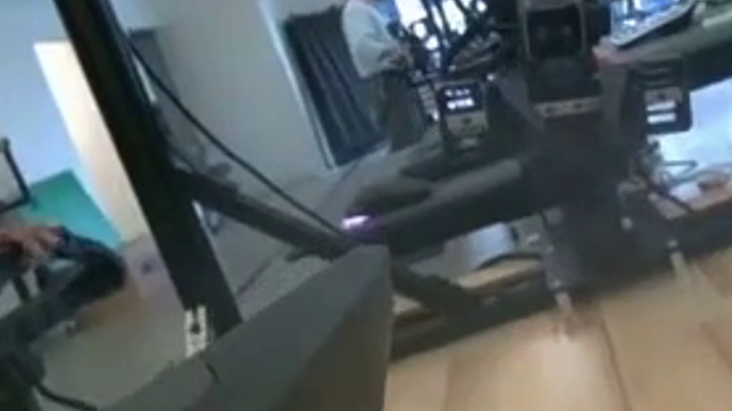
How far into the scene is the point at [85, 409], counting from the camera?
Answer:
~95.5 cm.
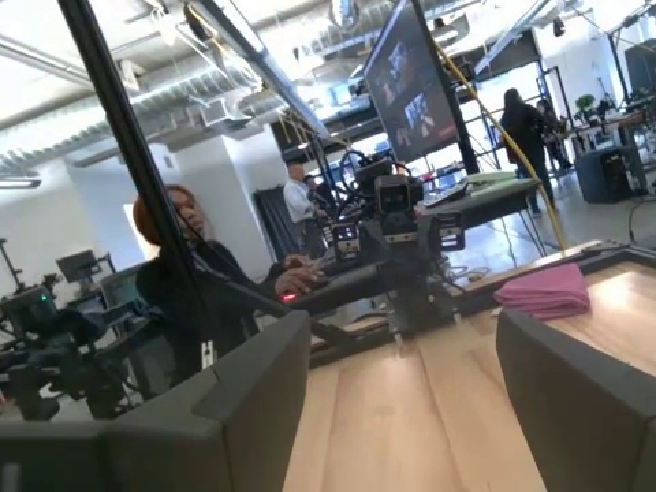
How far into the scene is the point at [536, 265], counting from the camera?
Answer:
~85.1 cm.
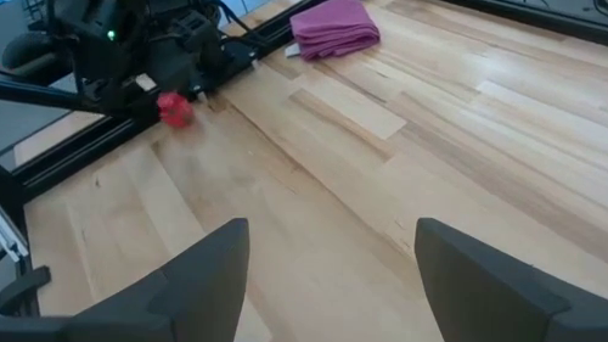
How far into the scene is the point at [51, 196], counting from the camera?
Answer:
~57.4 cm.
